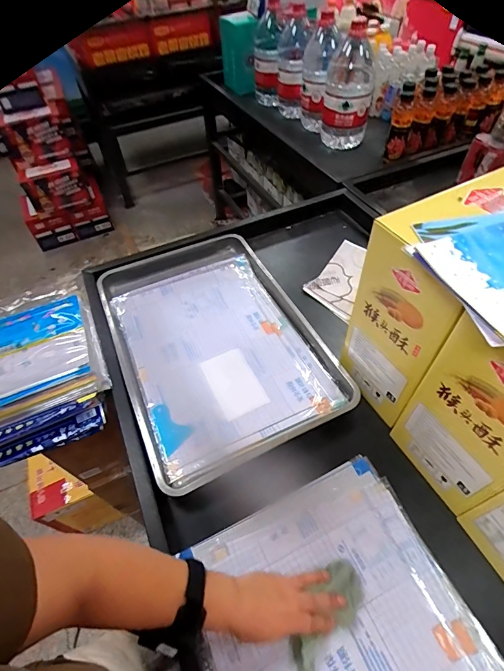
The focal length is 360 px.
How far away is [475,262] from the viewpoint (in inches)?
16.11

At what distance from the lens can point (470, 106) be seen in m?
1.076

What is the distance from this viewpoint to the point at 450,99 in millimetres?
1034

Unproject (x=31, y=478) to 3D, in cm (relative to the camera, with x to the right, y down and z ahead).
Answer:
(-64.6, 42.0, 106.2)

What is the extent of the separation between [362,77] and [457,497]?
111.4 centimetres

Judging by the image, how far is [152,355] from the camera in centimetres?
75.2

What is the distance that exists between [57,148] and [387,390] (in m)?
1.618

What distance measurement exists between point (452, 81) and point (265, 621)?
138.1 cm

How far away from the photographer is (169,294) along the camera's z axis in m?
0.841

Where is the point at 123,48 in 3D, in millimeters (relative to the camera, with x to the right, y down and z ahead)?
(-487, -1091, 1373)

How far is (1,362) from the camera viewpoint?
709mm

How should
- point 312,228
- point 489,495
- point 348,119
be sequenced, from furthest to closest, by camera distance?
point 348,119 > point 312,228 > point 489,495

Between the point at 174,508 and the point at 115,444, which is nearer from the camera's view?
the point at 174,508

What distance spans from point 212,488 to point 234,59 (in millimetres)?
1481

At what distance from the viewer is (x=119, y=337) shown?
79.0 cm

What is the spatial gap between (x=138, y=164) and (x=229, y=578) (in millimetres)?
2059

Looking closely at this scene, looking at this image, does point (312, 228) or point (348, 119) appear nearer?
point (312, 228)

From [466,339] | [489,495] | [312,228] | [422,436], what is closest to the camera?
[466,339]

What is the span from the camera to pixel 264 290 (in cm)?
86.8

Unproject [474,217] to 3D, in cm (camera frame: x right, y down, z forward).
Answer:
(28.6, -15.1, 46.4)

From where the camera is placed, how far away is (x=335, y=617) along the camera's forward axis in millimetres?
499

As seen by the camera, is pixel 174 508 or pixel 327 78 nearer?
pixel 174 508

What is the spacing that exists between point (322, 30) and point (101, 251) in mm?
1554
